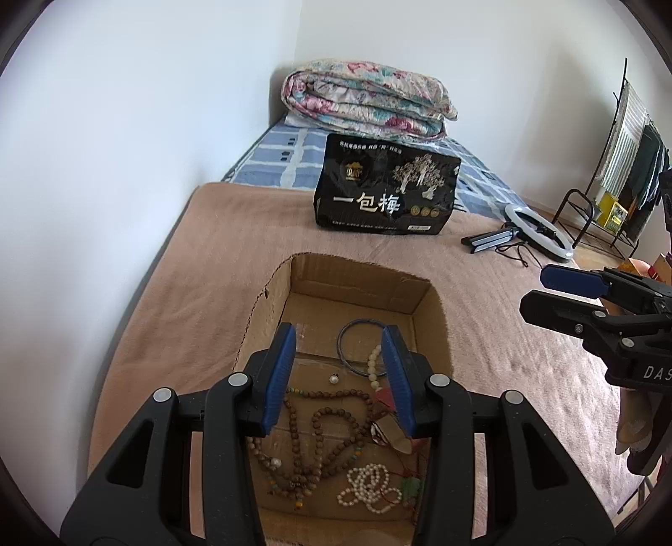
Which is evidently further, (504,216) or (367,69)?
(367,69)

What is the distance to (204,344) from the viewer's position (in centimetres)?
24.0

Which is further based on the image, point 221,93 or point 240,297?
point 221,93

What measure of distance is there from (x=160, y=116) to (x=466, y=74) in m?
1.634

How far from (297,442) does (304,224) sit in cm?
32.2

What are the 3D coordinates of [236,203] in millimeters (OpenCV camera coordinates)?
(-179, -110, 432)

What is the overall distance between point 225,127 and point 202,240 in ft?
1.117

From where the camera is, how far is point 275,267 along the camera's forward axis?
0.340 metres

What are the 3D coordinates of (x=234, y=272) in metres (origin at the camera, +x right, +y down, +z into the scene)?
(-0.134, 0.010, 0.322)

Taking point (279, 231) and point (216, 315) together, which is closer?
point (216, 315)

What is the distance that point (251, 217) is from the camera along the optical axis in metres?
0.414

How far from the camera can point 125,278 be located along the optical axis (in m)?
0.252

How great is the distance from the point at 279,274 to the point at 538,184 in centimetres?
226.4

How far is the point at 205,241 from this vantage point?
355 mm

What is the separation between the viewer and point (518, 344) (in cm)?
29.5

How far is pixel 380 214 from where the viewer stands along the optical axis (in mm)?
407

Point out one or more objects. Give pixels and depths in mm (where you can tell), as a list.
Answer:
- small white pearl (333, 379): 235 mm
- white pearl string (369, 487)
- pale bead bracelet (372, 363)
- cardboard box (435, 311): 255 mm
- brown bead necklace (332, 419)
- dark bangle (349, 331)

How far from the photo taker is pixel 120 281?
0.795 ft
